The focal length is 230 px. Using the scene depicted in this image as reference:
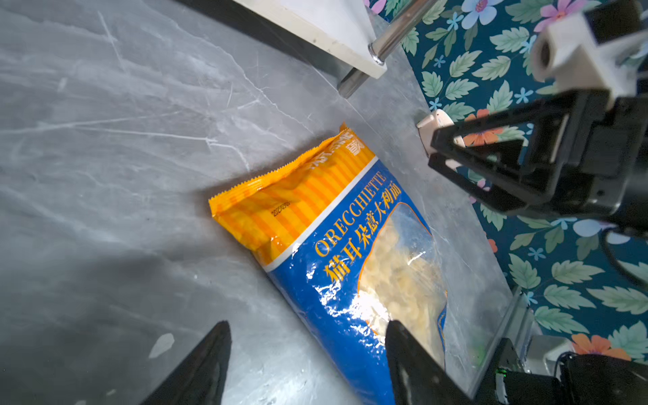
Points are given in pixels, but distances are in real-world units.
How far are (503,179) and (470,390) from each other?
28.1cm

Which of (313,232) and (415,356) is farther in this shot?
(313,232)

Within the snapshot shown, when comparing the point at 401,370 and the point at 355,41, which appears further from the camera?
the point at 355,41

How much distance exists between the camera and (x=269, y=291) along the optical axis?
6.97 inches

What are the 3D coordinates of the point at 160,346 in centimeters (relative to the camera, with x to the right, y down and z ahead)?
(-8.7, 7.6, 13.0)

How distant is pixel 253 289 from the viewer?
17.1 centimetres

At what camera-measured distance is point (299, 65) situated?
0.300 metres

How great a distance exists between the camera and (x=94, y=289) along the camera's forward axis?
4.79 inches

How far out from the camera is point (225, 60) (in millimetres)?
228

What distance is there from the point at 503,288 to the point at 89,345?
63.7 cm

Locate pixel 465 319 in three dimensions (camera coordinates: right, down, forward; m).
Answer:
(0.233, 0.162, 0.339)

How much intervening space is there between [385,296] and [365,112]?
283 mm

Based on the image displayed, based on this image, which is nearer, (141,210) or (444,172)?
(141,210)

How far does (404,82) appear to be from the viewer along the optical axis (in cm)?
53.4

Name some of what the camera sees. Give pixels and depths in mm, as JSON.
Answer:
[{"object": "blue-and-yellow bag", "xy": [336, 267], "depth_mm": 165}]

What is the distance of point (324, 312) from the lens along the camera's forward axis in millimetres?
157

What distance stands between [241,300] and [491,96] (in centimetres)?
68.9

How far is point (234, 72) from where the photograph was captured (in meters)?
0.230
